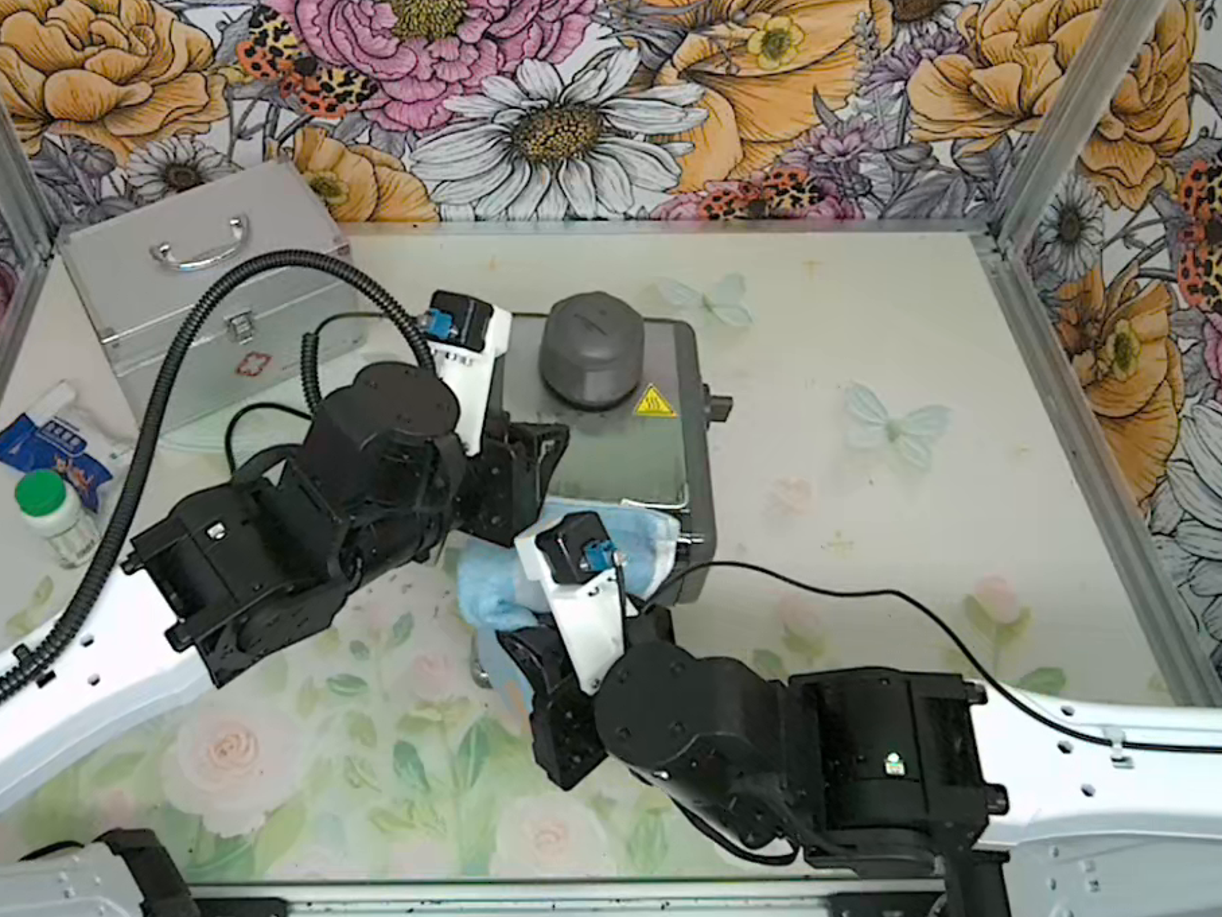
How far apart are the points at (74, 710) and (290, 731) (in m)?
0.455
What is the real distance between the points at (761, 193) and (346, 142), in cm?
50.4
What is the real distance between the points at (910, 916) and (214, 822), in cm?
53.7
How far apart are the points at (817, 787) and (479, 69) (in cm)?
81.1
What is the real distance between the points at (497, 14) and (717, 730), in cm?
79.2
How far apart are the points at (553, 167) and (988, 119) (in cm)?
49.8
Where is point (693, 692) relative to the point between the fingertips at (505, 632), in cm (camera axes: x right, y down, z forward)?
8.0, -3.5, -20.3
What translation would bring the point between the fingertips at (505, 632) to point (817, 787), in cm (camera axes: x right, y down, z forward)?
14.3, 1.9, -17.6
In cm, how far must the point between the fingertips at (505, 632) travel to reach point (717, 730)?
23.7
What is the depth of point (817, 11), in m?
1.050
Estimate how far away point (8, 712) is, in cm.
43.7
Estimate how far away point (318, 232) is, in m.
1.017
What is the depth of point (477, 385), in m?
0.603
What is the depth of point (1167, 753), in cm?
44.4
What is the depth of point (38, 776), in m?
0.451
